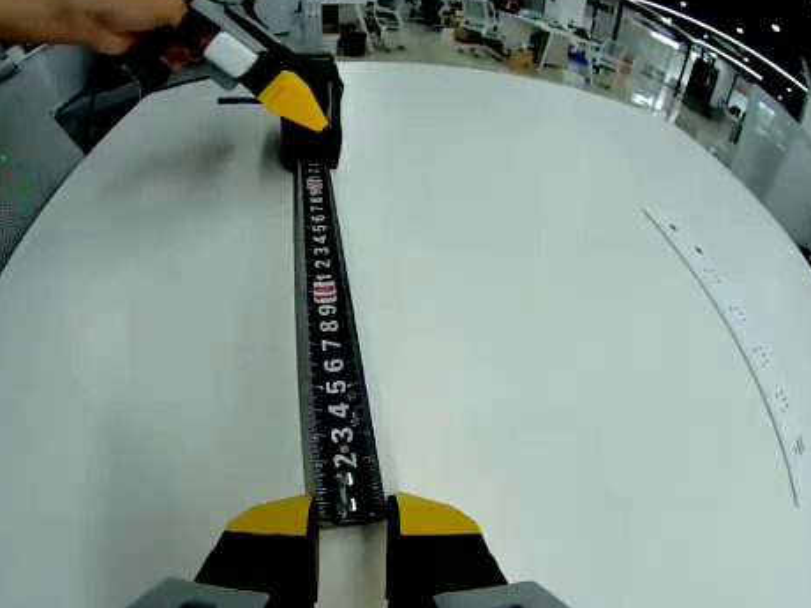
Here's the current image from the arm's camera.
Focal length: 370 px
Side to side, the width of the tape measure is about 2.5 cm.
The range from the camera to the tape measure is 11.0 cm.
